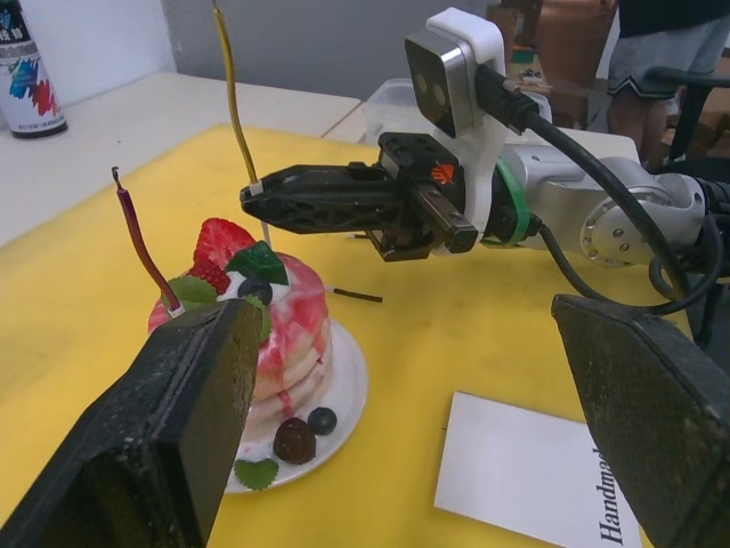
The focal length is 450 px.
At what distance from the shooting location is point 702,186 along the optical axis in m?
0.26

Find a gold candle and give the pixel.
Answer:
[233, 107]

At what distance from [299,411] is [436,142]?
0.495ft

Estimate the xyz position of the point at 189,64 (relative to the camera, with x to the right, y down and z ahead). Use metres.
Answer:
(-0.322, -0.378, 0.825)

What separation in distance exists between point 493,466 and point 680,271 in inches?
4.66

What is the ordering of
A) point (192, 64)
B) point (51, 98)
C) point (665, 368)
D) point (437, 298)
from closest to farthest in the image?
point (665, 368) < point (437, 298) < point (51, 98) < point (192, 64)

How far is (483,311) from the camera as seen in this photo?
0.992 feet

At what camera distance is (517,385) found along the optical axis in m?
0.26

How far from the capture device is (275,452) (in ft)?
0.66

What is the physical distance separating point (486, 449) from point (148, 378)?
0.619 ft

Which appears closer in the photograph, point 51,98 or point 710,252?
point 710,252

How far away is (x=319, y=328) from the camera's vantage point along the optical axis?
21.3 centimetres

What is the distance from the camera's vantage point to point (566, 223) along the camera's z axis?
26.0 centimetres

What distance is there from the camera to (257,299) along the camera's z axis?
183 millimetres

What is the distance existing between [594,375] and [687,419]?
2.4cm

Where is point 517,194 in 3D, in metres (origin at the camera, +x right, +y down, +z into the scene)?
(0.080, -0.039, 0.236)

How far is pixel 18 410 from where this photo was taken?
231 millimetres

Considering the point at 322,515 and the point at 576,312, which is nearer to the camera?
the point at 576,312
